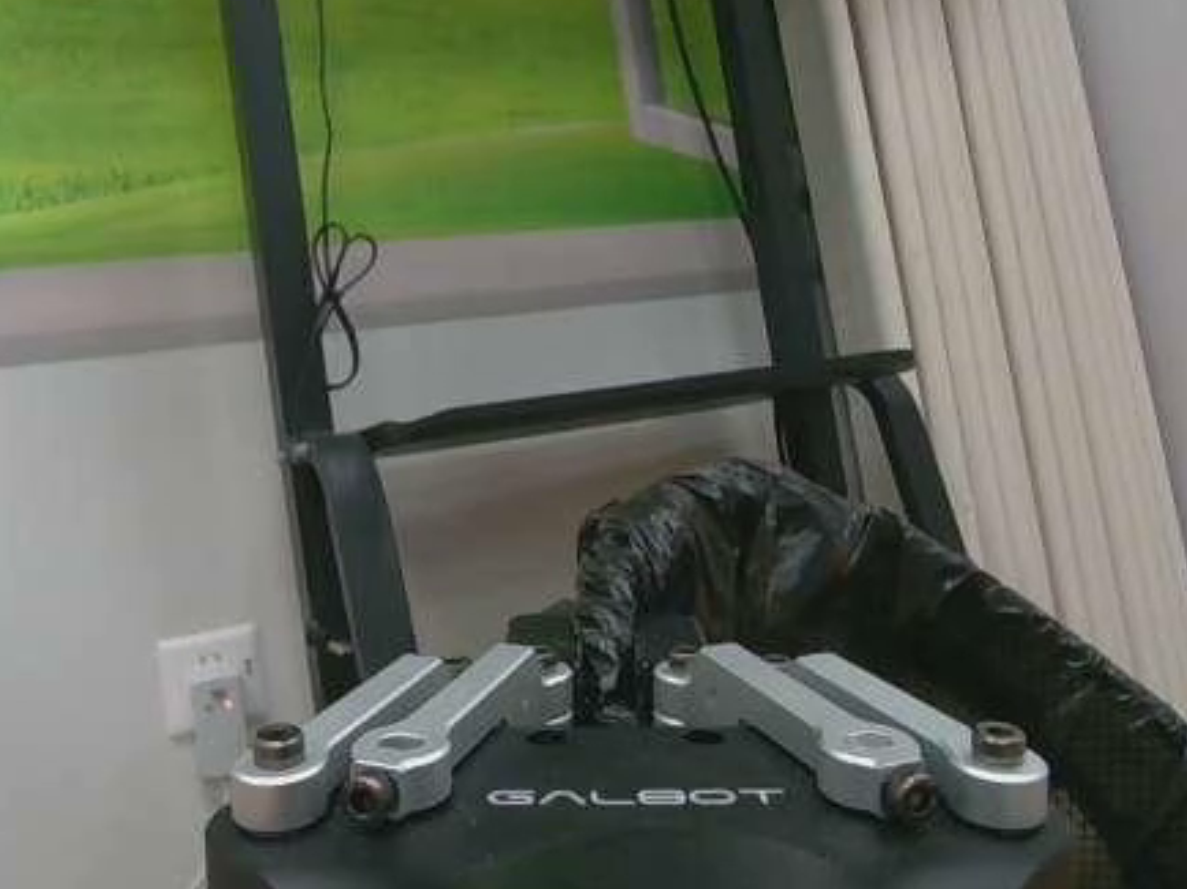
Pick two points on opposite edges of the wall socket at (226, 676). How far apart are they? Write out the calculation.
True size ~ 8.5 cm
Edge pixels: (163, 691), (262, 669)
Apparent size = sqrt((262 - 163)**2 + (691 - 669)**2) = 101 px
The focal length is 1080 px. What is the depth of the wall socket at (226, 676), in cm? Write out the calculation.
Depth = focal length * true size / apparent size = 1080 * 8.5 / 101 = 90.9 cm
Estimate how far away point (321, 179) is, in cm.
104.2
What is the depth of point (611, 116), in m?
1.179
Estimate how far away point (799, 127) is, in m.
1.206
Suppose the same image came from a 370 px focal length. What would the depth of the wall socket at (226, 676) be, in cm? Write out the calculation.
Depth = focal length * true size / apparent size = 370 * 8.5 / 101 = 31.1 cm
